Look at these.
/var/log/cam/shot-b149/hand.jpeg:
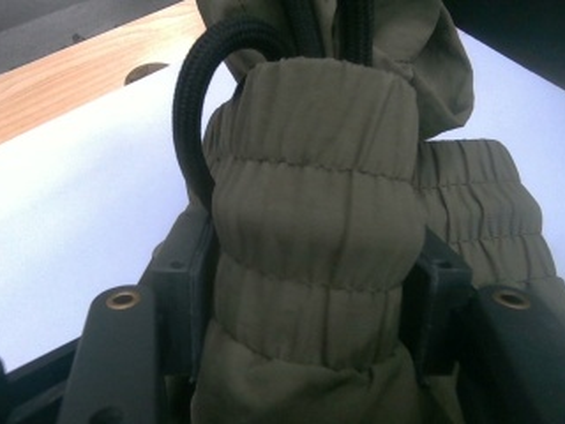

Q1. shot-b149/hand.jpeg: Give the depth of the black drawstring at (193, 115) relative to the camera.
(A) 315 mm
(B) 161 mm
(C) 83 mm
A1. C

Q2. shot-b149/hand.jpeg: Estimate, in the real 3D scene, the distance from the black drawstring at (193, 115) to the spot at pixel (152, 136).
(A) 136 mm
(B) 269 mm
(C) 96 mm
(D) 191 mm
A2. D

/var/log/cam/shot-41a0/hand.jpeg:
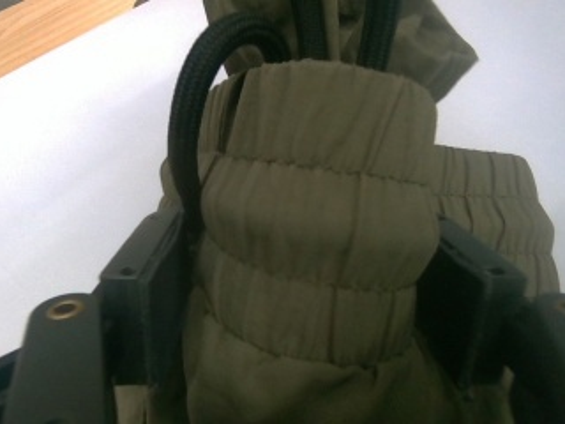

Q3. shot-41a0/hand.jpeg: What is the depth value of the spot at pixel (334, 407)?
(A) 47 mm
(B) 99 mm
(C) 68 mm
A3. C

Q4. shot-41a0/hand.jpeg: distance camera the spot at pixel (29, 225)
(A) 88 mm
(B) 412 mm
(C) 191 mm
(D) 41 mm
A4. C

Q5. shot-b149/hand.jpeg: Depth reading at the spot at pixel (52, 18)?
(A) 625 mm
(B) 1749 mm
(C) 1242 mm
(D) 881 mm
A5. C

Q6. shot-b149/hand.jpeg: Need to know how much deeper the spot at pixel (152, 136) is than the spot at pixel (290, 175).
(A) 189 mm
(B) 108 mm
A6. A

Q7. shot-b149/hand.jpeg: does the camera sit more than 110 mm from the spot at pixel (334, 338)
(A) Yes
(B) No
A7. B

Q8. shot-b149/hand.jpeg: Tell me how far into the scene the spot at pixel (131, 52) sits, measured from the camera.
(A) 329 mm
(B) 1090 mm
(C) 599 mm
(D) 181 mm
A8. A

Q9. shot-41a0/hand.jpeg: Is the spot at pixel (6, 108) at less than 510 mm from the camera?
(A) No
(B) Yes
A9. B

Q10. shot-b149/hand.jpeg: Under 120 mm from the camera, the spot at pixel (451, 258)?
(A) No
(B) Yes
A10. B

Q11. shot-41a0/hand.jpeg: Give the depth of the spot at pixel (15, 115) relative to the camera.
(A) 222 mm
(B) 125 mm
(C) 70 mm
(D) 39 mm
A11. A

